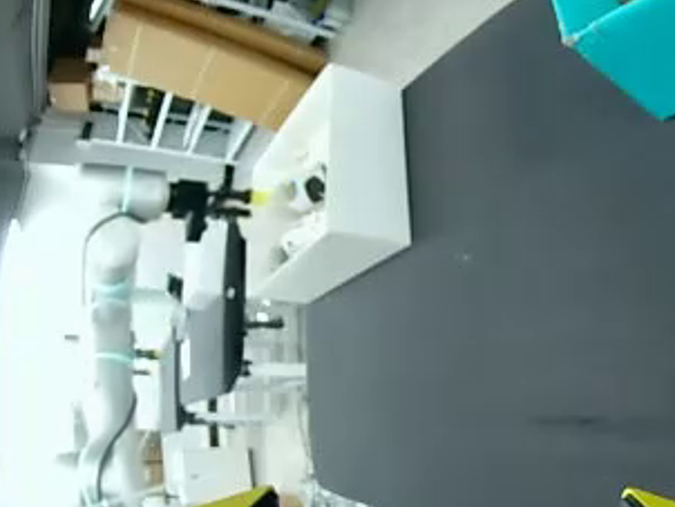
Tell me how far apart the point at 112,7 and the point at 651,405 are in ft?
12.456

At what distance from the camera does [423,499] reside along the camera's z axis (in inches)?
23.30

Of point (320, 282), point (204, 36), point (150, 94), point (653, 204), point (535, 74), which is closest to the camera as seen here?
point (653, 204)

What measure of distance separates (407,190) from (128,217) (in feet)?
1.642

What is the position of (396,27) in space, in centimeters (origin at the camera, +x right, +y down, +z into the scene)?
(28.3, -138.2, 264.8)

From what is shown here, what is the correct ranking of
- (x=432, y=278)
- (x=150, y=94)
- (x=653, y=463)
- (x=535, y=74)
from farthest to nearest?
(x=150, y=94)
(x=432, y=278)
(x=535, y=74)
(x=653, y=463)

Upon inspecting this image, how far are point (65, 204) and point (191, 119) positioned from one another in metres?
1.650

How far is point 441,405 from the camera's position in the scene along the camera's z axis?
1.926ft

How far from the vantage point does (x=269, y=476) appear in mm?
3371

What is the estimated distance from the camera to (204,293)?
1.892 meters

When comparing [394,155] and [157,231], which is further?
[157,231]

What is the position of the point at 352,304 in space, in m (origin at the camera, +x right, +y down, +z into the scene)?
(0.025, 0.091, 0.840)

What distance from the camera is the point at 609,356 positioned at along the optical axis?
38.1 centimetres

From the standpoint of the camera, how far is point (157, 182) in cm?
83.8

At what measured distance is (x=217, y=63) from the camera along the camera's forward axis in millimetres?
3428

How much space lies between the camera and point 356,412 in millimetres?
780

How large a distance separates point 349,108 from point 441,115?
143 mm

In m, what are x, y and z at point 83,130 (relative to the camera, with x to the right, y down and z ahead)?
(-3.088, -1.538, 4.966)

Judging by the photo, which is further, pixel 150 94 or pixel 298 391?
pixel 150 94

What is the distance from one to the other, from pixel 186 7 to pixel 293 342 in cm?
257.2

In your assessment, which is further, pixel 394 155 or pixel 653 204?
pixel 394 155

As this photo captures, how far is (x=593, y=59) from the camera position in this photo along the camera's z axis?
1.009ft

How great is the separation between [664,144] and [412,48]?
7.638 feet
